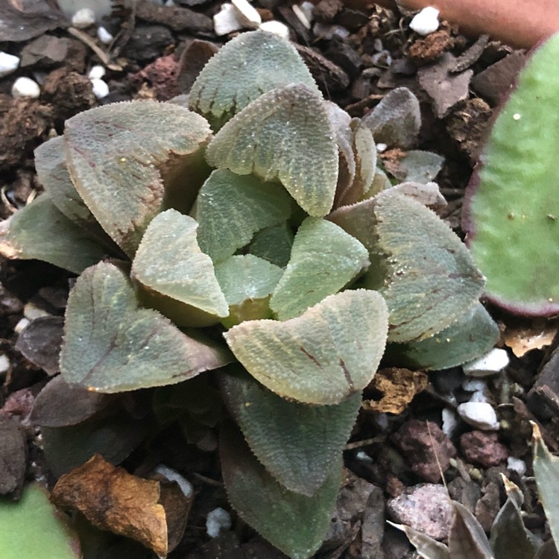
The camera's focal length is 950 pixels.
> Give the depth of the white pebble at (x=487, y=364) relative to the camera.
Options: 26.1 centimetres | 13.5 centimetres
13.5 centimetres
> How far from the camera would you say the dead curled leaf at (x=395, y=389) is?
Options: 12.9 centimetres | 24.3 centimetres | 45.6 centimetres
12.9 centimetres
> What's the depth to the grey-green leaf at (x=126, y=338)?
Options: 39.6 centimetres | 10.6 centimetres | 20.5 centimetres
10.6 centimetres
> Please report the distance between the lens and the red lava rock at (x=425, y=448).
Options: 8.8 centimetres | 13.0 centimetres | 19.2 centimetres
13.0 centimetres
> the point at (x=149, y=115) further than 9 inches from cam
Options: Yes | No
No
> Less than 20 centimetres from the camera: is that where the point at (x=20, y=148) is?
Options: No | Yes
Yes
